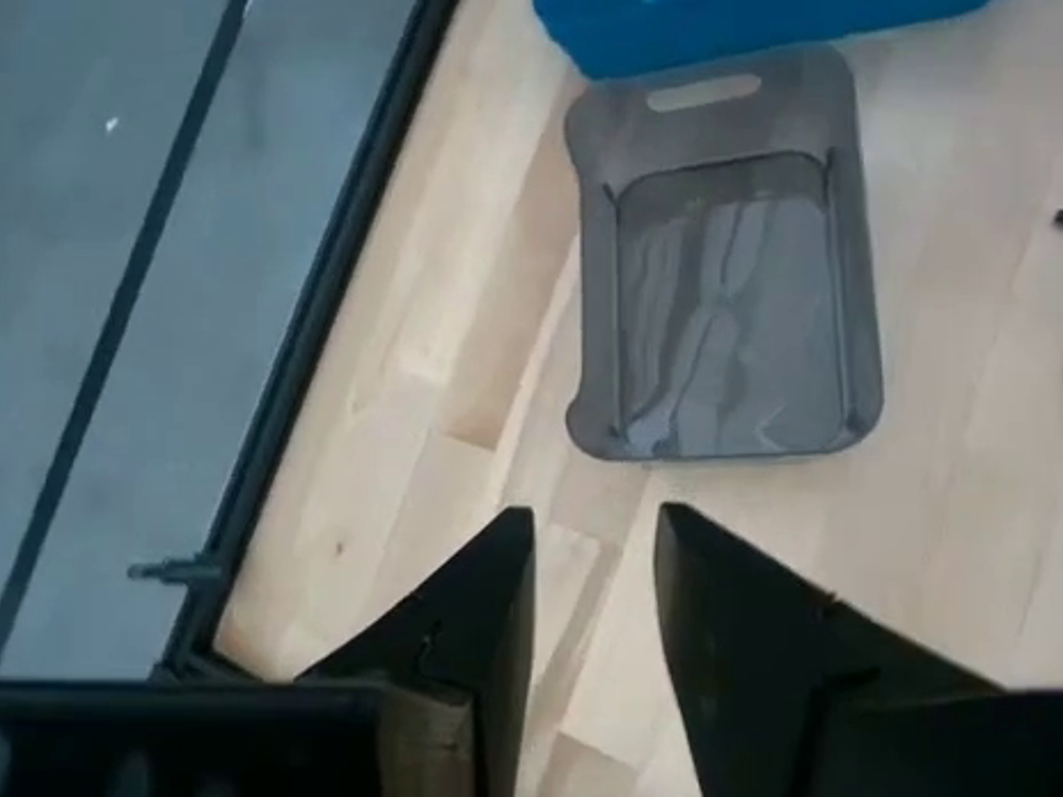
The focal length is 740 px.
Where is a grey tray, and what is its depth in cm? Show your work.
Position in the image: (729, 342)
Edges: (693, 72), (729, 457)
Apparent span = √((729 - 693)² + (457 - 72)²) = 387 px
Actual span ≈ 20.5 cm
Distance = focal length · actual span / apparent span = 740 · 20.5 / 387 = 39.2 cm
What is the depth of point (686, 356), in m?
0.42
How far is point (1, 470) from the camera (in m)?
1.91
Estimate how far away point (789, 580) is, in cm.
8.1
